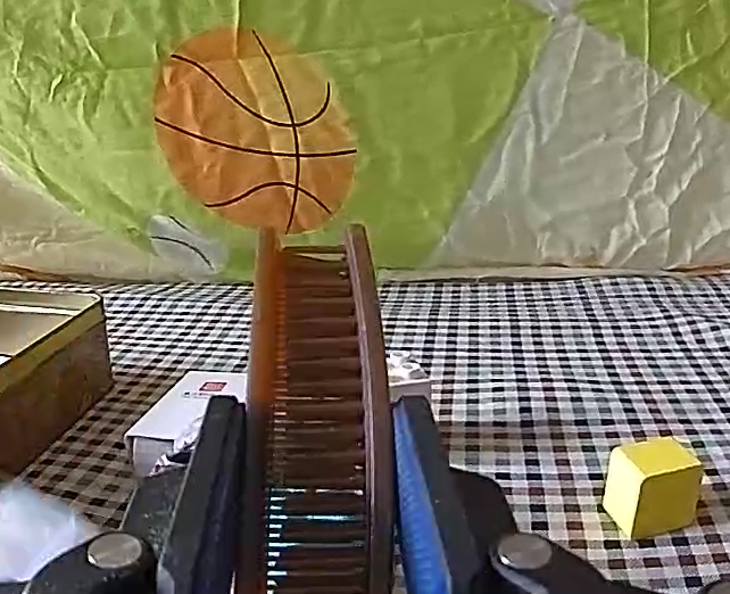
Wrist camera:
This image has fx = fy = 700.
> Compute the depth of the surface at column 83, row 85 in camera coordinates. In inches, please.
Roughly 19.6in.
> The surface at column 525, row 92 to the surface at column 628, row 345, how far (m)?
Looks like 0.202m.
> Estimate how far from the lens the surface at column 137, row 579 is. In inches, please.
That's 2.9in.
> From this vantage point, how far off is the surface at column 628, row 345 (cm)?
Depth: 42.1cm.
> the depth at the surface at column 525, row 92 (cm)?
49.7cm.
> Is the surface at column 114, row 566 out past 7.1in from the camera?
No.
